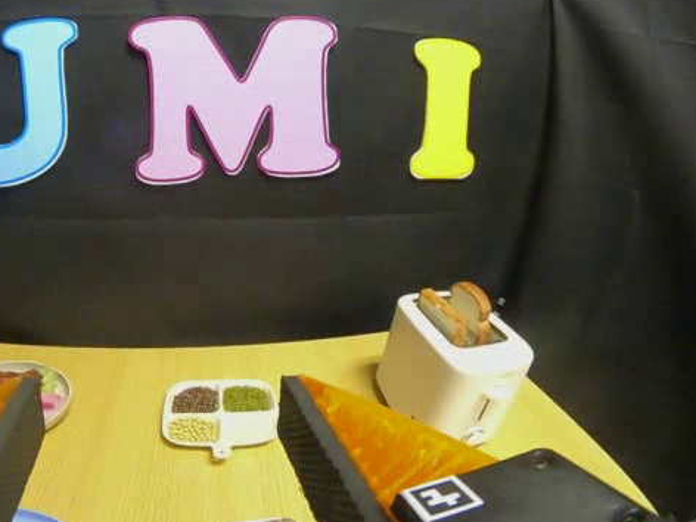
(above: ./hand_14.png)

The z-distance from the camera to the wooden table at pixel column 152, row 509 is 446 millimeters.
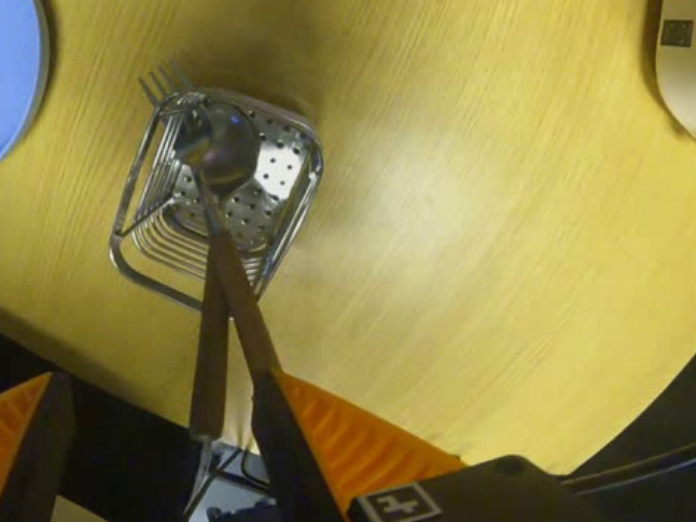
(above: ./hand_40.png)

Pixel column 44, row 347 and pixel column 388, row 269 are 289 millimeters apart.
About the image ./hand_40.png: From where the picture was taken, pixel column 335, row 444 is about 110 millimeters away.
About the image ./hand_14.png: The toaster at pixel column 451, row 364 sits 529 millimeters from the camera.
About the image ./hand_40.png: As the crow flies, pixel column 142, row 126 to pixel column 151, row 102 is 20 millimeters.
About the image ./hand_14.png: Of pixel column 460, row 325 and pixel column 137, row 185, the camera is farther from pixel column 137, row 185.
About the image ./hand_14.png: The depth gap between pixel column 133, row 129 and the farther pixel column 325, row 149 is 134 millimeters.
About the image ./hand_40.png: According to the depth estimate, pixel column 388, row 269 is 321 millimeters from the camera.
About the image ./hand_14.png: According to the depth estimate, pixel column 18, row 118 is 607 millimeters from the camera.
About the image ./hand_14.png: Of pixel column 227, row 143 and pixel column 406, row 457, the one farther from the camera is pixel column 227, row 143.
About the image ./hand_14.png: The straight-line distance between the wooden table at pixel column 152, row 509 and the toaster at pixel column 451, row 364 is 372 millimeters.
